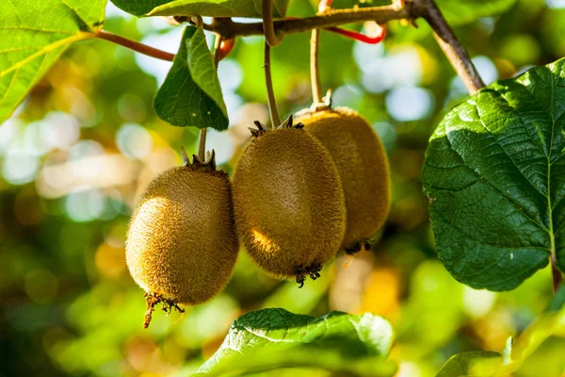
Question: please estimate depth for the thin twig seen at (316, 21)
I need it in cm.
Answer: 44.4 centimeters

Question: What distance separates the kiwi stem seen at (205, 130) from the camera? I need it in cm.
Answer: 46.1 centimeters

Question: In this image, is the cluster of three kiwis over 70 centimeters away from the camera?
Answer: no

Question: depth from camera for the ripe kiwi seen at (183, 237)
I need it in cm.
Answer: 42.0 centimeters

Question: From where this photo was taken, how far away is the green leaf seen at (192, 87)? I need it in cm.
Answer: 41.4 centimeters

